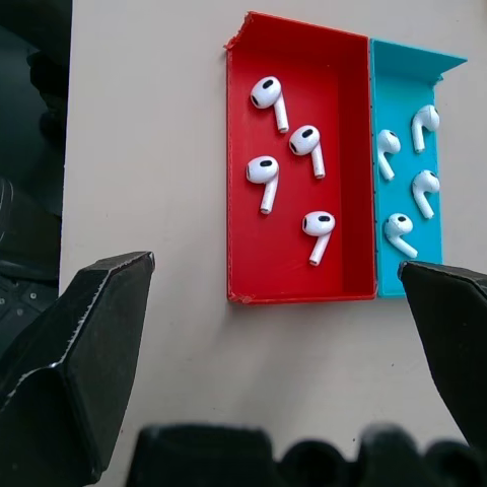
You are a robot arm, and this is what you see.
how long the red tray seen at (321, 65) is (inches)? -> I'd put the red tray seen at (321, 65) at 5.8in.
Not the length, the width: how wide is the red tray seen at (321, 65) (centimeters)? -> My estimate is 7.8cm.
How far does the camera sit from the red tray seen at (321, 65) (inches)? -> I'd say 9.6in.
